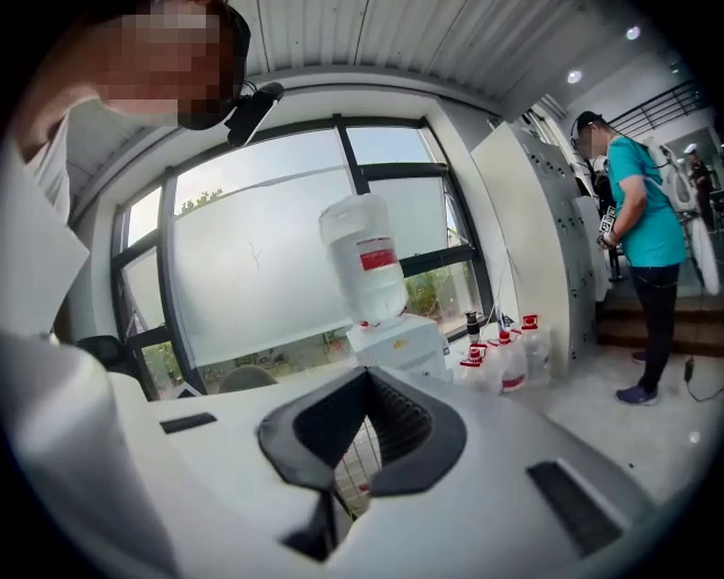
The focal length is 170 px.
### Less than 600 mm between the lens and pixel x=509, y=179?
No

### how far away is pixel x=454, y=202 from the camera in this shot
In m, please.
Close to 1.359 m.

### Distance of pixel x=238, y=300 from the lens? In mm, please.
It's roughly 1039 mm from the lens.

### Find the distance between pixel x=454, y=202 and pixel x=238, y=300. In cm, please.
They're about 192.7 cm apart.

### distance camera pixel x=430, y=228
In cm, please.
The depth is 136.6 cm.

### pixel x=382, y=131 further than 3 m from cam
No

